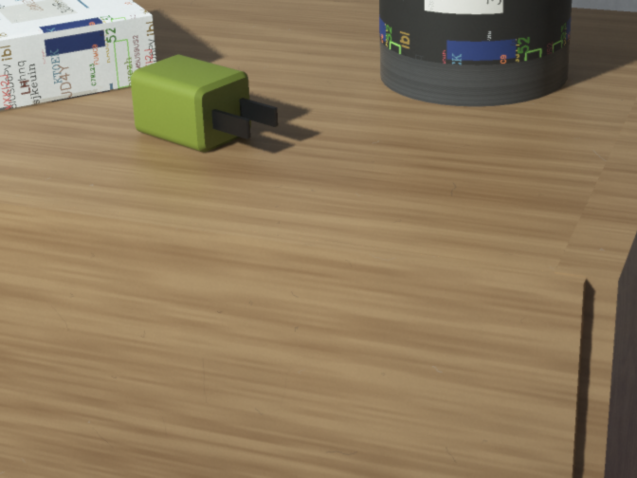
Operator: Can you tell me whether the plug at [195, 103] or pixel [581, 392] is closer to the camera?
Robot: pixel [581, 392]
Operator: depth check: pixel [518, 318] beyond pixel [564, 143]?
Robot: no
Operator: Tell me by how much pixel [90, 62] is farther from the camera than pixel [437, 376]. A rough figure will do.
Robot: 11 cm
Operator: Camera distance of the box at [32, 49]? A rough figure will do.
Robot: 47 cm
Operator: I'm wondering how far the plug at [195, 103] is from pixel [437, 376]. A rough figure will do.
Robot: 12 cm
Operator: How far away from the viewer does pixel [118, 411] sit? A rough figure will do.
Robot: 43 cm
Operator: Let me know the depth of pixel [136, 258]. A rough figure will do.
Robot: 40 cm
